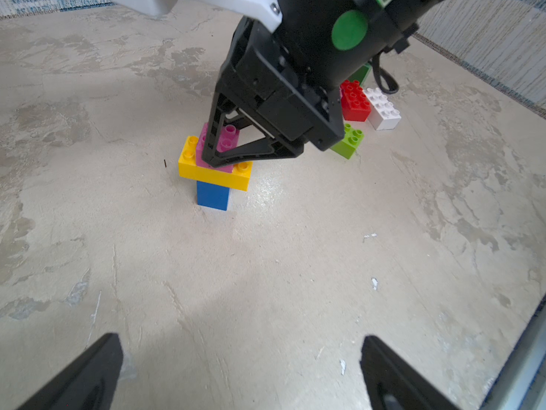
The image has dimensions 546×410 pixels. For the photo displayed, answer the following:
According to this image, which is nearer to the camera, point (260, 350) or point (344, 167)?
point (260, 350)

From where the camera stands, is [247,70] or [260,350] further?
[260,350]

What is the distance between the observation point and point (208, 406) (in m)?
0.17

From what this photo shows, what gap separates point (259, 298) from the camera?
21.4 centimetres

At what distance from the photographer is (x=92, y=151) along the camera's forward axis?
9.94 inches

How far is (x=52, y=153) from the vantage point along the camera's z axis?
24.1cm

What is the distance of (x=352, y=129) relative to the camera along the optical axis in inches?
13.30

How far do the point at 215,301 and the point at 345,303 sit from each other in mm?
115

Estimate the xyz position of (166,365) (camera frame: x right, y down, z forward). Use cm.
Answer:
(-7.8, 10.9, 17.4)

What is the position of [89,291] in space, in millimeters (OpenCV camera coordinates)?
(-147, 65, 185)

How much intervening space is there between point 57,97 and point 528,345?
0.55m

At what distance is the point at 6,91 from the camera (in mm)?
270

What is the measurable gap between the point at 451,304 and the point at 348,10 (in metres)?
0.26

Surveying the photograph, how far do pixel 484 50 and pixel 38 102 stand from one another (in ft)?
2.60

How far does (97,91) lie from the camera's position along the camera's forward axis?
0.30 meters

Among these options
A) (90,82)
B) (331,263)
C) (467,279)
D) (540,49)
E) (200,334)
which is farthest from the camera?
(540,49)

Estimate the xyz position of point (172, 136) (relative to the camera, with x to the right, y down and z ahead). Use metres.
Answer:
(-0.121, -0.076, 0.287)

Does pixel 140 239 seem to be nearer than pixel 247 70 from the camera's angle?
No

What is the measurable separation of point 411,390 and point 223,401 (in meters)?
0.15

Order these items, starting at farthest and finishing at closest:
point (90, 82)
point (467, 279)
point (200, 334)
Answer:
point (90, 82) > point (467, 279) > point (200, 334)

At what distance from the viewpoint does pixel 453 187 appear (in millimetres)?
349

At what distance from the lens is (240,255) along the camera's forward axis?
0.756ft

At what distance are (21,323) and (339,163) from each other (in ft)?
1.11
